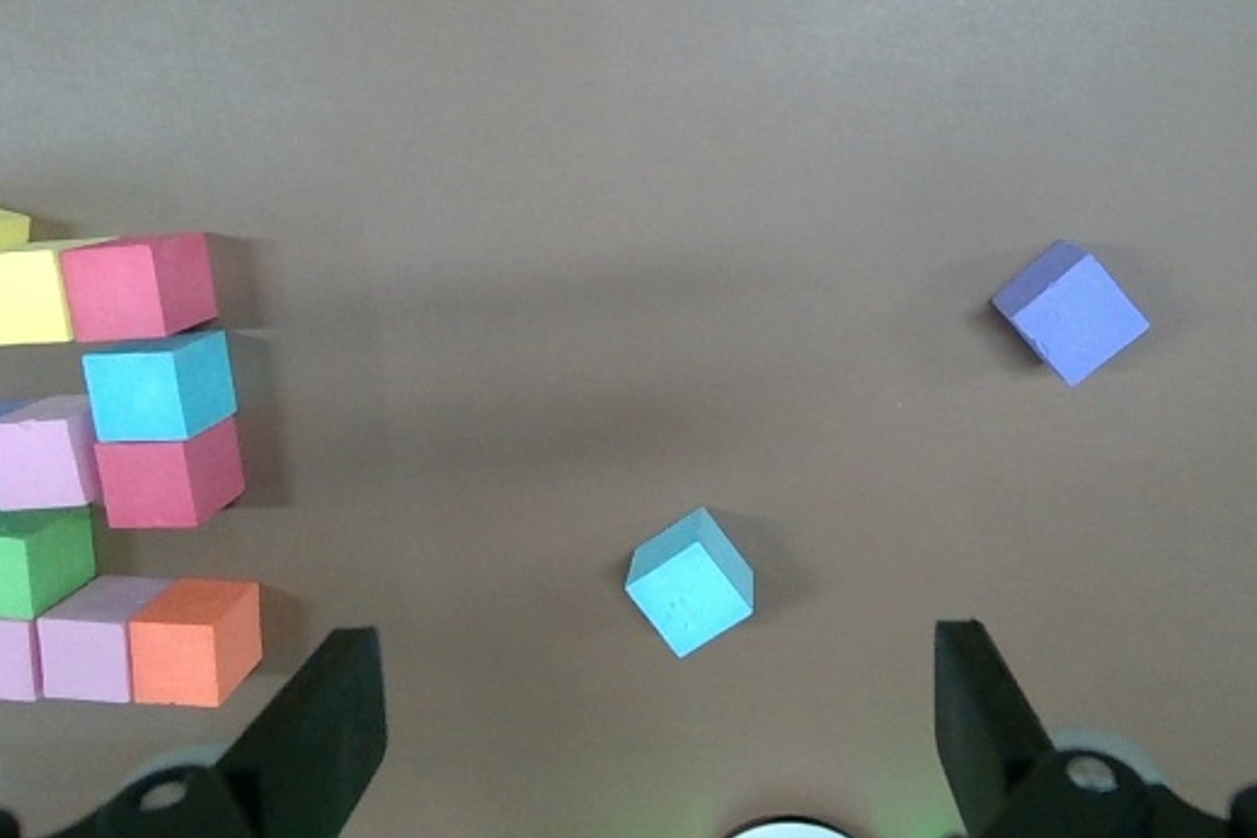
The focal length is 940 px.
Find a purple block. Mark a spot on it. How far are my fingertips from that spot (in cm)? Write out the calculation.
Where the fingertips would meet: pixel (660, 635), depth ≈ 16.4 cm
Purple block: pixel (83, 635), depth ≈ 62.7 cm
Forward = object depth − fingertip depth = 62.7 − 16.4 = 46.3 cm
Right of the fingertips ≈ -42.0 cm
Down from the fingertips ≈ 17.1 cm
Distance = √(forward² + right² + down²) = √(46.3² + (-42.0)² + 17.1²) = 64.8 cm
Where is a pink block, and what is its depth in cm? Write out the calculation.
Position in the image: (131, 289)
Edges: (133, 239), (145, 338)
Size in the image = √((145 − 133)² + (338 − 239)²) = 100 px
Actual size ≈ 6.3 cm
Depth = focal length × actual size ÷ size in the image = 940 × 6.3 ÷ 100 = 59.2 cm
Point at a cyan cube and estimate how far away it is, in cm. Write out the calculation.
Position in the image: (693, 582)
Edges: (656, 537), (726, 629)
Size in the image = √((726 − 656)² + (629 − 537)²) = 116 px
Actual size ≈ 7.7 cm
Depth = focal length × actual size ÷ size in the image = 940 × 7.7 ÷ 116 = 62.4 cm
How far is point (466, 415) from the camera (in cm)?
64.7
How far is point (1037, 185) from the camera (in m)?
0.60
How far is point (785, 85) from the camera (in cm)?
59.3
